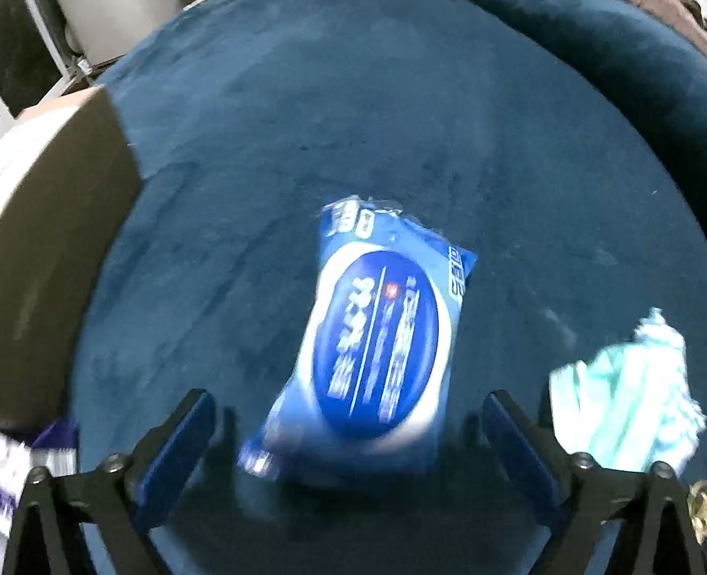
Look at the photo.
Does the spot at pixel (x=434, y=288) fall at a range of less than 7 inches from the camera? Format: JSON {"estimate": true}
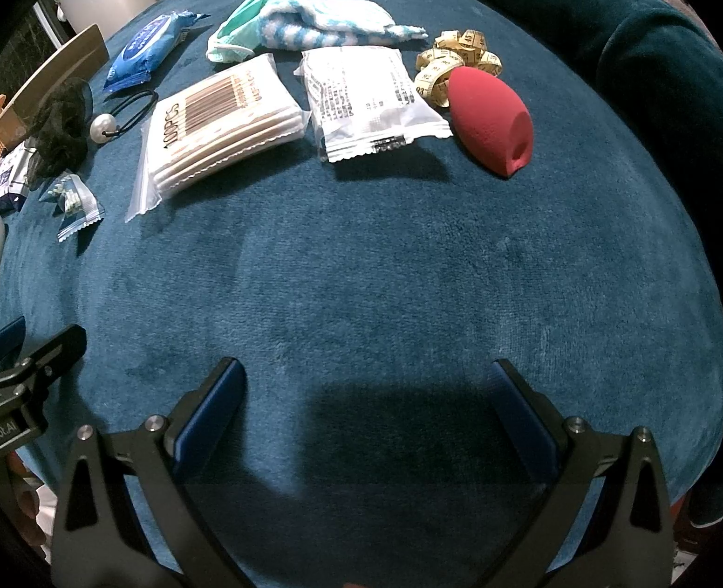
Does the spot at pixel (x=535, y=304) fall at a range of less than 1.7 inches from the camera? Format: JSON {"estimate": false}
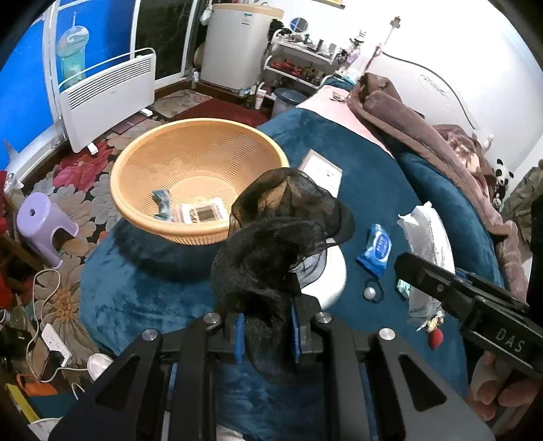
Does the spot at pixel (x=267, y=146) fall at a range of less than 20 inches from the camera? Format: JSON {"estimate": true}
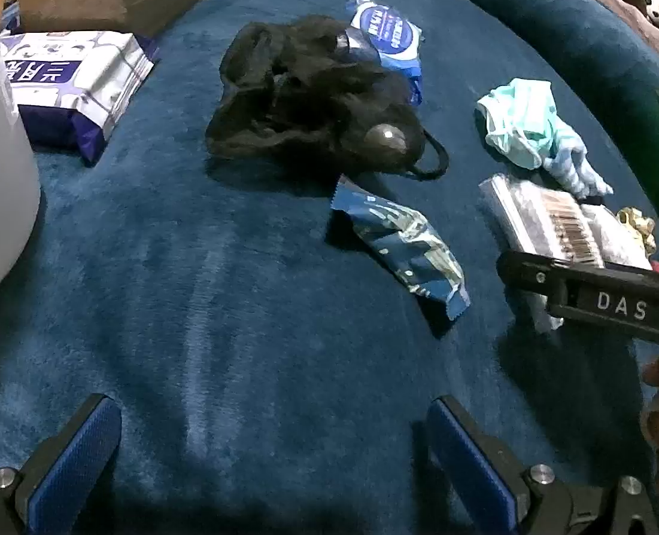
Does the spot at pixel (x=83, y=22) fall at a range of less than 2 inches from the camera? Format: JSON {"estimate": false}
